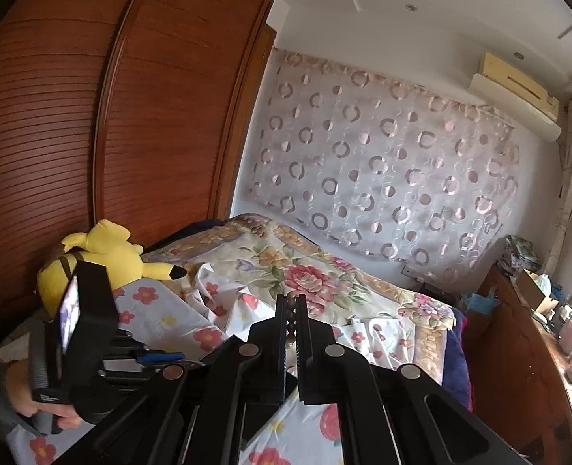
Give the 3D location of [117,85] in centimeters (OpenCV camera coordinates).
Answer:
(-57.2, -50.6, 56.4)

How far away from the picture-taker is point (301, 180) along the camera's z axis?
2.106m

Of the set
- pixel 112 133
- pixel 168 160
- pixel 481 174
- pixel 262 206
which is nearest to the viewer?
pixel 112 133

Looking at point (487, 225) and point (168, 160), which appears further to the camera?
point (487, 225)

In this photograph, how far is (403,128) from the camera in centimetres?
161.1

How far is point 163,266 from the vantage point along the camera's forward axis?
0.760m

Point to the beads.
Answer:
(291, 323)

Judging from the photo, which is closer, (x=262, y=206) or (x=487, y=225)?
(x=487, y=225)

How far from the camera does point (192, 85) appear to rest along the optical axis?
0.862 m

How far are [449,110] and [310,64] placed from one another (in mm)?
1233

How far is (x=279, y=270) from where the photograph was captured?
3.668 feet

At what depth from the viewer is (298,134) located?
2.002 meters

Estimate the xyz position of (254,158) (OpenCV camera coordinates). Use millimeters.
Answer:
(-303, -705, 2248)

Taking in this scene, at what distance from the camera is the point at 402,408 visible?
5.0 cm

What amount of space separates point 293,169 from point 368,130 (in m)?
0.746

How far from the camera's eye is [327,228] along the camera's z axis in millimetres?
2119

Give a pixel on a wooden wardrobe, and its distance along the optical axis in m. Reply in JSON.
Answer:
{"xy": [134, 114], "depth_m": 0.693}

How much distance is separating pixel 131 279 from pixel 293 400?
61.5 cm

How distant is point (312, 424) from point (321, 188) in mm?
1901
